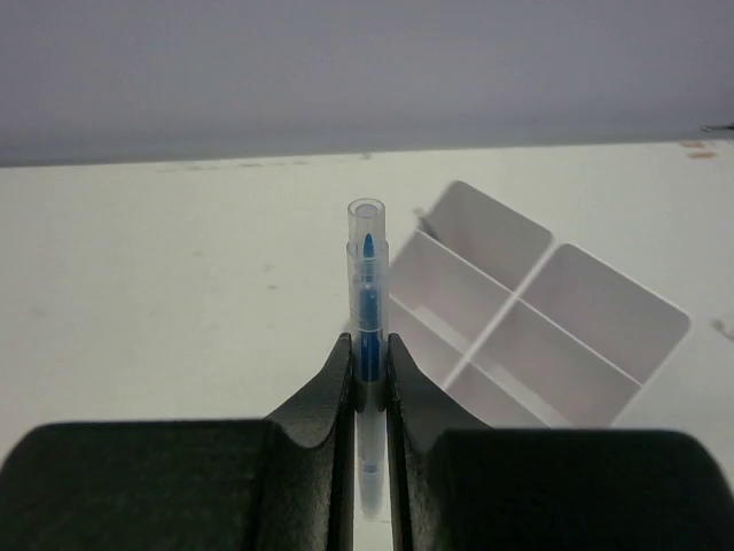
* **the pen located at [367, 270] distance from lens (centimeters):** 10
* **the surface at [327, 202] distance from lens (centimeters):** 54
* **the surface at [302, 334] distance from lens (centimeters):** 45
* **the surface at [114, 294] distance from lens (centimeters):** 50
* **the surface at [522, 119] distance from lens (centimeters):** 57
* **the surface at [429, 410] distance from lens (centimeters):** 9
